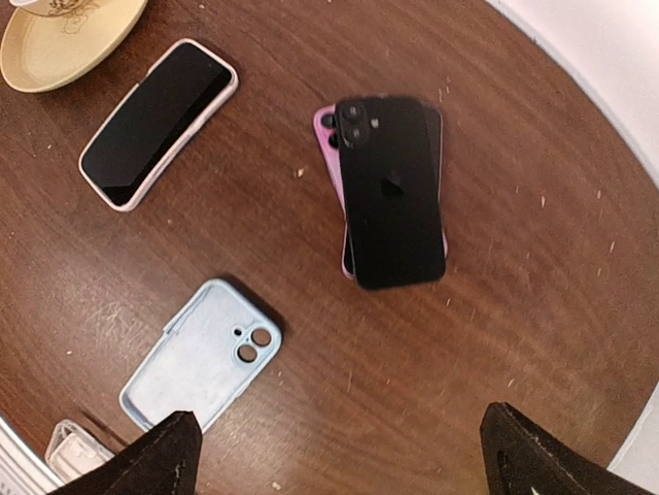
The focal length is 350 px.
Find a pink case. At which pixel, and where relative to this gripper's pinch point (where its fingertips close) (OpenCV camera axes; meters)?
[321, 130], offset (-0.012, -0.145, 0.173)

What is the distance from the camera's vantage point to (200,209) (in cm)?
26.2

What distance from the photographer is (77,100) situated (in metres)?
0.253

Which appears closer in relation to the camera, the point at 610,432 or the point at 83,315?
the point at 83,315

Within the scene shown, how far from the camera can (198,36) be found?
10.46 inches

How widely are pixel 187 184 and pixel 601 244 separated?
40.8 centimetres

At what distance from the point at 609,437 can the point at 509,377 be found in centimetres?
21.6

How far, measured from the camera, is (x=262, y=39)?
271 mm

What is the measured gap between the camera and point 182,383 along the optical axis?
254mm

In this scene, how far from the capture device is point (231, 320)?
0.260 meters

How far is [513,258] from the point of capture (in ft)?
0.938

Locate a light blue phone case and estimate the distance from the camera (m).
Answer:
(201, 356), 0.256 m

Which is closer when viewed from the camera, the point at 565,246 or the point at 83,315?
the point at 83,315

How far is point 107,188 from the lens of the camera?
245mm

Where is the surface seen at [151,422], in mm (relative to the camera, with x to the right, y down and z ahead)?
(-160, 154, 250)

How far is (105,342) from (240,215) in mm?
166

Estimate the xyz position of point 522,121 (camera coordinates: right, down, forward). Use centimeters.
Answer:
(18.3, -12.1, 29.2)

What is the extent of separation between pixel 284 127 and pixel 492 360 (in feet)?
0.886

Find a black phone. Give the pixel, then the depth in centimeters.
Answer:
(391, 191), 25.4 centimeters
